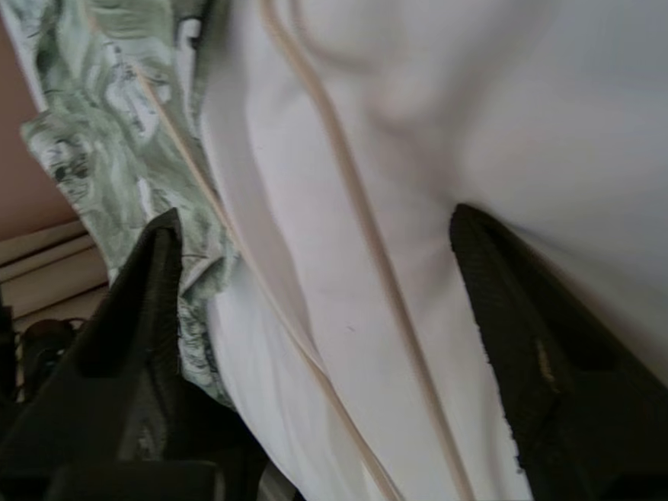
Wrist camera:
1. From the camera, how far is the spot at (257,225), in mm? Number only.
176
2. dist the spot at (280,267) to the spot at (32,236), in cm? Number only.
131.8
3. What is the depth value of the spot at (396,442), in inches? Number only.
6.4
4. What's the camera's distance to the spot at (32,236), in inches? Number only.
48.3
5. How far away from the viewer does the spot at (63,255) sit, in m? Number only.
1.278
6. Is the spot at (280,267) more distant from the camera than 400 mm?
No.
